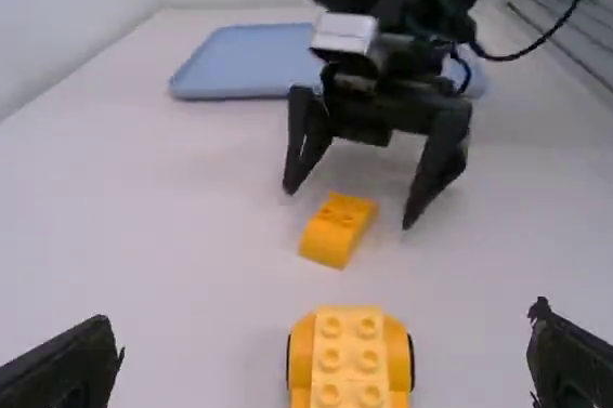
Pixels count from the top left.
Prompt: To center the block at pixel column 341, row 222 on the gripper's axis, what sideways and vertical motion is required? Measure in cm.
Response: Move 1.3 centimeters right and 7.6 centimeters down.

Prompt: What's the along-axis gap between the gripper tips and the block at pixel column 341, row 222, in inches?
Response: Close to 6.9 inches.

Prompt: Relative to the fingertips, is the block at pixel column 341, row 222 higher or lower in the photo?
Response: The block at pixel column 341, row 222 is higher in the photo.

